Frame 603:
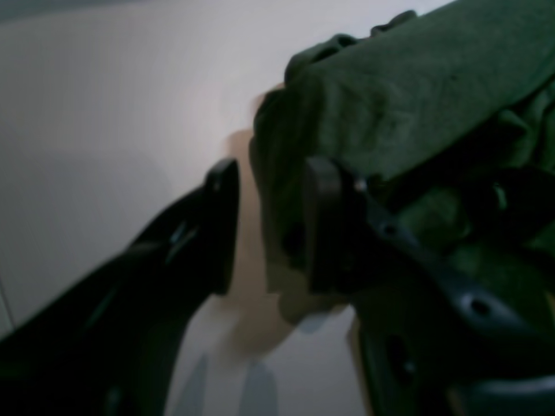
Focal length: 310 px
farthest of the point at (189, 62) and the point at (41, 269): point at (189, 62)
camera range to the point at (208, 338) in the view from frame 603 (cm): 16
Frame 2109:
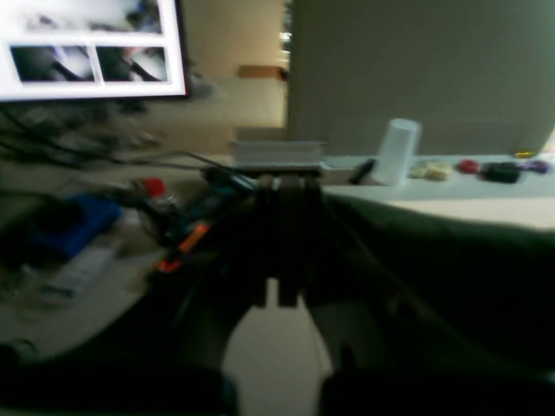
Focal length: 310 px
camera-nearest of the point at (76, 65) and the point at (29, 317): point at (29, 317)
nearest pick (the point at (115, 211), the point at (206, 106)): point at (115, 211)
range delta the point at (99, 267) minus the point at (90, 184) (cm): -17
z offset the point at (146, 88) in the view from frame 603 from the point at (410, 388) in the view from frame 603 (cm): 16
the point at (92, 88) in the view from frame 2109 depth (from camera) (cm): 56
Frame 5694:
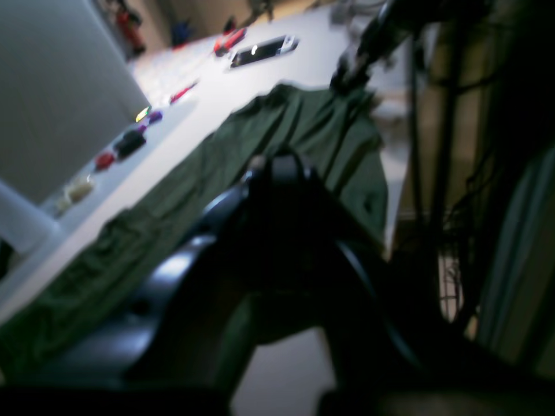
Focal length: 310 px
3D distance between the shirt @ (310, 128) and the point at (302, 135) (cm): 2
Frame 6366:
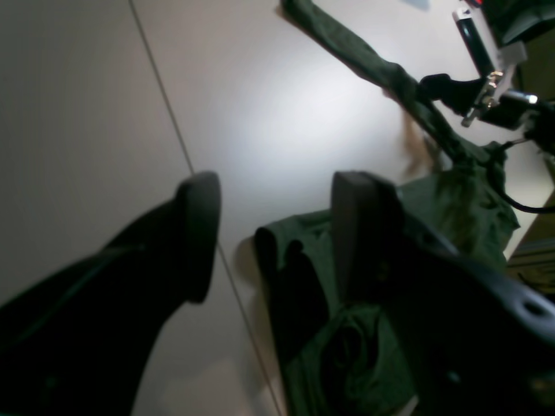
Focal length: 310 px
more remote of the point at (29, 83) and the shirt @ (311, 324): shirt @ (311, 324)
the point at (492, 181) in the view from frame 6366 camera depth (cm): 61
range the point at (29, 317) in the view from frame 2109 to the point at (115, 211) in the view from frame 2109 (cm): 20
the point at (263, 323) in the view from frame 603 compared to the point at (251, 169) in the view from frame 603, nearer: point at (263, 323) in the view from frame 603
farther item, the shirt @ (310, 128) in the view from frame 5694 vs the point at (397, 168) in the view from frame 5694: shirt @ (310, 128) in the view from frame 5694
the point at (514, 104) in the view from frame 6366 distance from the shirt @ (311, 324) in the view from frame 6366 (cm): 48
